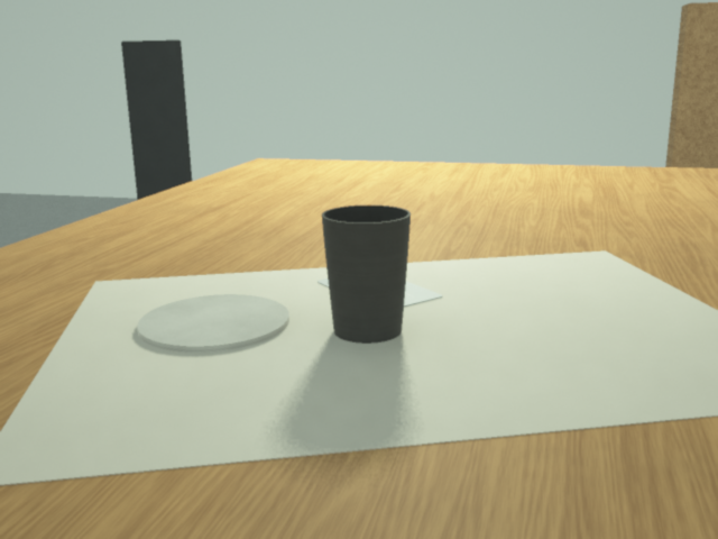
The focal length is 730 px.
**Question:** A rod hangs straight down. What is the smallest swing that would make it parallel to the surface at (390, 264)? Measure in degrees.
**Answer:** 4 deg

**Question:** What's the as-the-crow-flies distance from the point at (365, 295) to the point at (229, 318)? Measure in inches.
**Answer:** 4 inches

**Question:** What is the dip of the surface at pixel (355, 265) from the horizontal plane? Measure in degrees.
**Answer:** 86 deg

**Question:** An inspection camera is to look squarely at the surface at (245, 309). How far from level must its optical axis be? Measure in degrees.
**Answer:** 90 deg

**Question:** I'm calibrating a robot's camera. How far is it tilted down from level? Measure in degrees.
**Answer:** 16 deg

